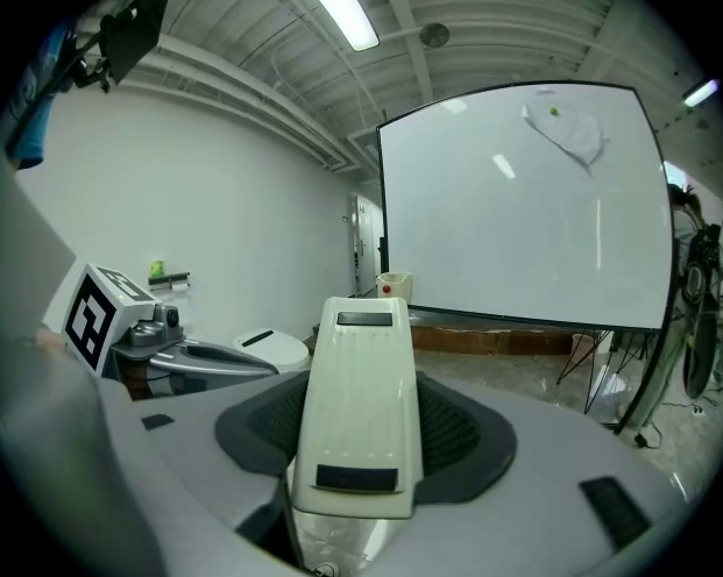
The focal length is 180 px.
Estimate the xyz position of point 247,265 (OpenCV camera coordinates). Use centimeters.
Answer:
(-110.4, -21.6, 153.0)

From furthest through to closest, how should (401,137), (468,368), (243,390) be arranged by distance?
(468,368) → (401,137) → (243,390)

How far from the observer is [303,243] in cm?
217.2

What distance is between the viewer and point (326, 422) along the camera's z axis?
3.04 inches

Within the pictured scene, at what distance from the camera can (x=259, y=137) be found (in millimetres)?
1381

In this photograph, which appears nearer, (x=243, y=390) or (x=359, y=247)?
(x=243, y=390)

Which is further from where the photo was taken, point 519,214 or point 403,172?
point 403,172

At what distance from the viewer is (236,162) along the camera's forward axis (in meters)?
1.25

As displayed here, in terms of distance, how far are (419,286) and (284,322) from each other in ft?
5.74

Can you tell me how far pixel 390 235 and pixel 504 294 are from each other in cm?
53.0

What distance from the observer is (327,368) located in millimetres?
93

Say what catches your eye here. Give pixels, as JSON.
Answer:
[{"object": "whiteboard", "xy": [524, 208]}]

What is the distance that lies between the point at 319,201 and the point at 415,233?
211.9 centimetres

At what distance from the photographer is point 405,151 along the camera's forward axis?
0.65m

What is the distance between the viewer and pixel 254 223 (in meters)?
1.55

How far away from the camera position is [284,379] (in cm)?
9.1

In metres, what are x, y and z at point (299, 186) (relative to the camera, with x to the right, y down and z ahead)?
(-0.795, -1.307, 2.009)

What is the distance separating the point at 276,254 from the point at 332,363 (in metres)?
2.01
